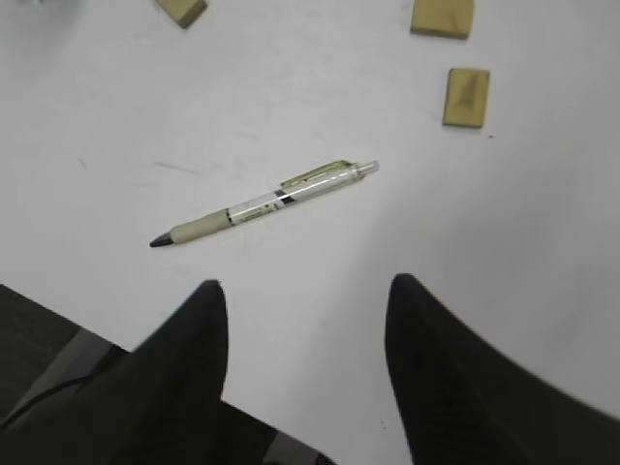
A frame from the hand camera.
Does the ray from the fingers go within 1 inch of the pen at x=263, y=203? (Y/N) N
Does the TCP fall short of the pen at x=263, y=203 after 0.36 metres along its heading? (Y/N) N
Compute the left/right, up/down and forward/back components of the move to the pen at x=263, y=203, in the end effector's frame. left: 0.023 metres / down: 0.037 metres / forward: 0.158 metres
